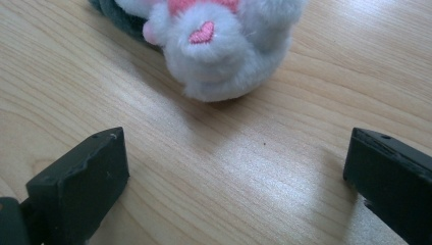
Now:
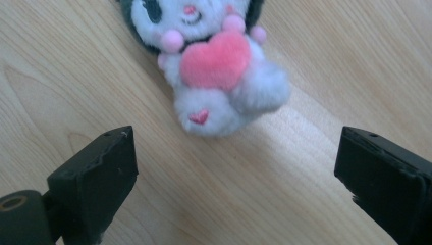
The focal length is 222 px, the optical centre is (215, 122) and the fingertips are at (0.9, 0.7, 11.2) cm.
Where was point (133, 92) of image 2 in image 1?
[120, 97]
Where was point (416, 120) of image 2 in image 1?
out of view
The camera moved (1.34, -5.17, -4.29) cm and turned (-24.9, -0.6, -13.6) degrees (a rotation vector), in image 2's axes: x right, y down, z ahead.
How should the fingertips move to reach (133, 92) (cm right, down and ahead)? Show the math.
Match in image 1: (120, 97)
Lens distortion: small
Corrected for the turn = (120, 97) rotated by (24.9, 0.6, 13.6) degrees = (128, -40)
Parallax in y = -40 - 92 = -132 px
Pixels from centre = -40 - 122 = -162 px
Depth = (focal length · move down - pixels from centre · move ahead) / parallax = (222 · (-5.17) - (-162) · (-4.29)) / (-132) = (-1147.74 - 694.98) / (-132) = -1842.72 / (-132) = 14.0 cm
Right of the camera = (x - centre x) · depth / focal length = (133 - 215) · 14.0 / 222 = -5.2 cm
Down from the camera = (y - centre y) · depth / focal length = (92 - 122) · 14.0 / 222 = -1.9 cm
Offset = (right, down, depth) - fingertips = (-5.2, -1.9, 14.0) - (0.9, 0.7, 11.2) = (-6.1, -2.6, 2.8) cm
Would the fingertips close on that exact spot? no
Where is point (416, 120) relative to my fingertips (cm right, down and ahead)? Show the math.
Match in image 1: out of view, so can't triangulate
Estimated depth ≈ 14.8 cm
Right of the camera = (x - centre x) · depth / focal length = (416 - 215) · 14.8 / 222 = 13.4 cm
Down from the camera = (y - centre y) · depth / focal length = (120 - 122) · 14.8 / 222 = -0.1 cm
Offset = (right, down, depth) - fingertips = (13.4, -0.1, 14.8) - (0.9, 0.7, 11.2) = (12.5, -0.8, 3.6) cm
Would the fingertips close on that exact spot? no
